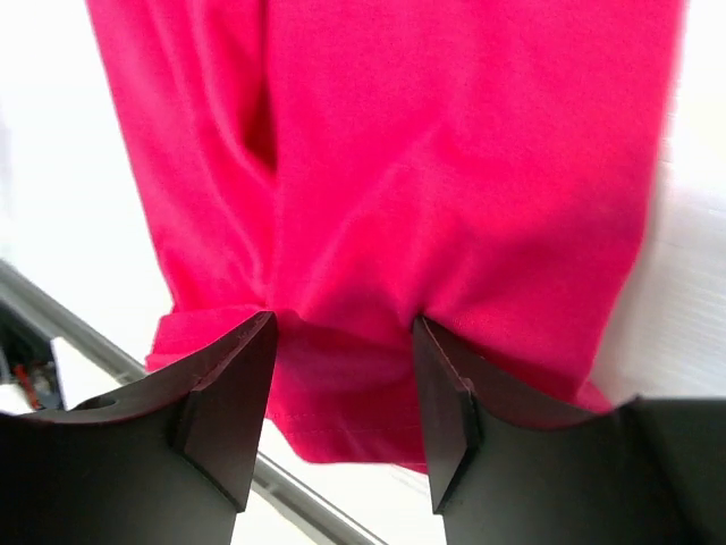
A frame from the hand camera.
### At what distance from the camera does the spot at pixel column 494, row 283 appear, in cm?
Around 12.2 cm.

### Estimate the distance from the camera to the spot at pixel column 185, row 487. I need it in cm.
Around 7.6 cm.

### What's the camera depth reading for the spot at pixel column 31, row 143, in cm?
Around 27.2 cm.

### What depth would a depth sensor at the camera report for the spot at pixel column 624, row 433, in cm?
Around 3.9 cm.

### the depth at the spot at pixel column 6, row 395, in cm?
Around 40.4 cm.

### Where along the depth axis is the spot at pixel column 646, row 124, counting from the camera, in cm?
Around 9.8 cm.

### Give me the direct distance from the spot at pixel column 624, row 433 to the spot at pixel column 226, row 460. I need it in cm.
Around 8.4 cm.

